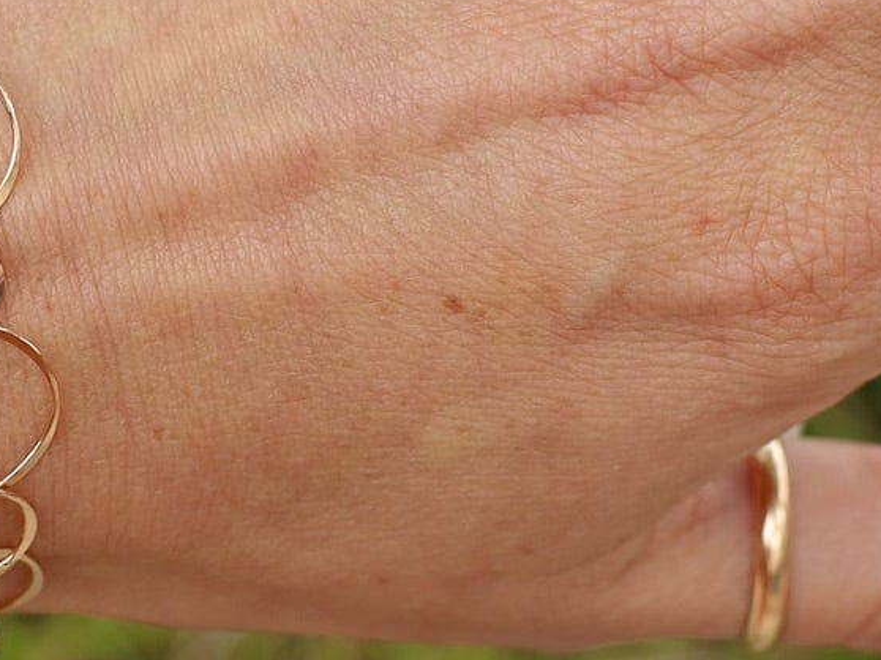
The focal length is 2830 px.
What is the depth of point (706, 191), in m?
0.247
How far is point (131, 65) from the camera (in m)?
0.254
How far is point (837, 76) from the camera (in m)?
0.247
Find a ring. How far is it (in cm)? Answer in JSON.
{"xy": [769, 542], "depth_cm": 25.8}
